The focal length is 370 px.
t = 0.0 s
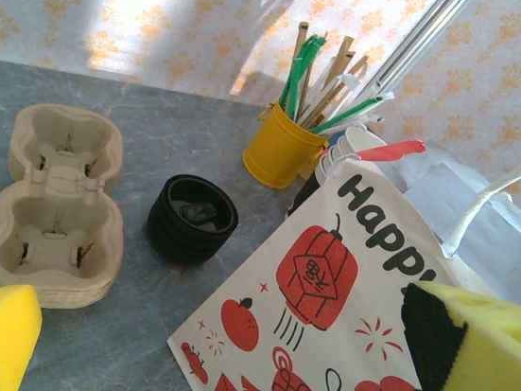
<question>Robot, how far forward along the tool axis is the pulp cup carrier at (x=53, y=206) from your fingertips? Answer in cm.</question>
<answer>Still 21.0 centimeters.</answer>
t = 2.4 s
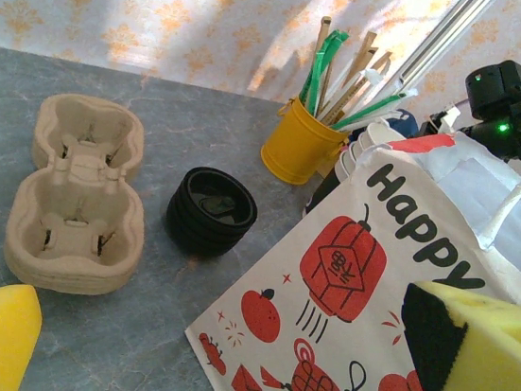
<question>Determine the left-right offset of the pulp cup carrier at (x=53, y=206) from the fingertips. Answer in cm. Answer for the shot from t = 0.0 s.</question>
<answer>About 14.7 centimeters left, I think.</answer>
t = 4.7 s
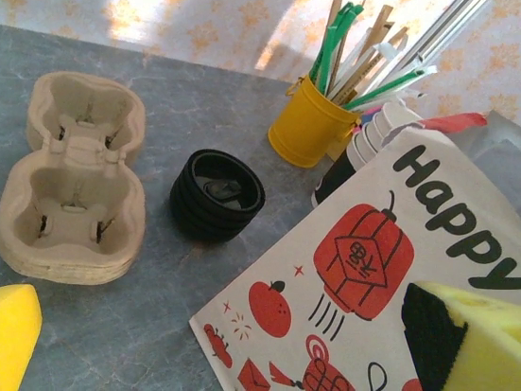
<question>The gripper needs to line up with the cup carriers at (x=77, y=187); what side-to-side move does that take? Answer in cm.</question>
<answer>Estimate: 12.3 centimeters left.</answer>
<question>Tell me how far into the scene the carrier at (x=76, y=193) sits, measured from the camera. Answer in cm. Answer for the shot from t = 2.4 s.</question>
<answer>It's about 33.4 centimeters away.</answer>
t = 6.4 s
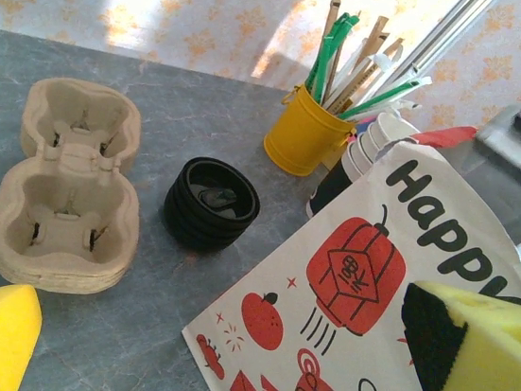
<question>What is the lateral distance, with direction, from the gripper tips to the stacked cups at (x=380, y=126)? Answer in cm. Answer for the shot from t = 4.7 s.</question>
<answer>My estimate is 18.0 centimeters right.</answer>
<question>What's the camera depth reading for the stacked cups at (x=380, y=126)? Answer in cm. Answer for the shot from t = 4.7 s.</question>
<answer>It's roughly 41.3 centimeters from the lens.</answer>
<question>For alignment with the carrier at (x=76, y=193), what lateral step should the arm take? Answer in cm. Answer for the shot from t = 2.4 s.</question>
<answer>About 12.9 centimeters left, I think.</answer>
